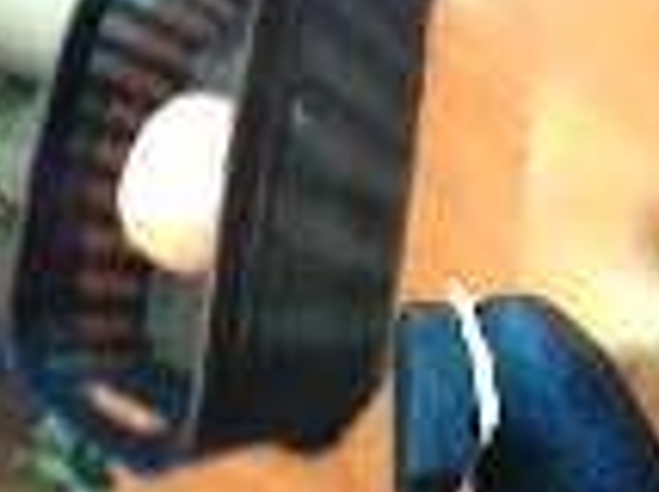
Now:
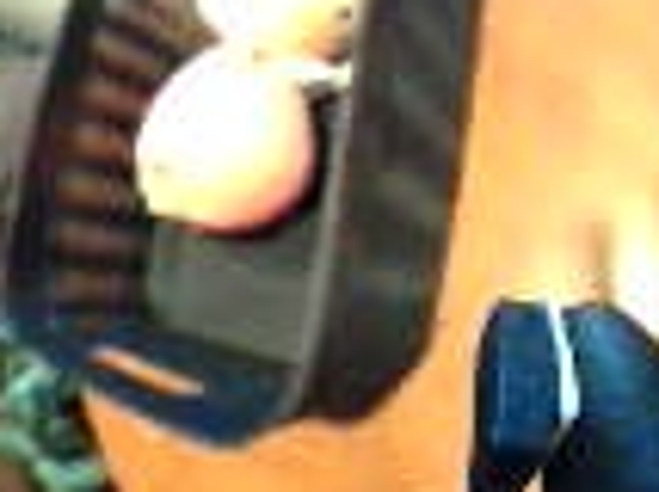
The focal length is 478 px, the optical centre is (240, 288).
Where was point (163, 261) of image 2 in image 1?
[157, 302]
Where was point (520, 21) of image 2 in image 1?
[466, 38]
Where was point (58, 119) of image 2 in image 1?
[54, 166]
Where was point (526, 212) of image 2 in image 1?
[477, 234]
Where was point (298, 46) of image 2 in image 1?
hidden
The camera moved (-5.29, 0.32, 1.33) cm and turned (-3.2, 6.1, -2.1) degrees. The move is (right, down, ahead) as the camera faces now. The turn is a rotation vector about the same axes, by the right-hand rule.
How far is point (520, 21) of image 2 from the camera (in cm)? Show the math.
Same point in image 1: (466, 38)
Lens distortion: too large to triangulate
Depth ≈ 22.8 cm
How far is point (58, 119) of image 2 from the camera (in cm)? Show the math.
Same point in image 1: (54, 166)
Lens distortion: too large to triangulate
Depth ≈ 34.8 cm
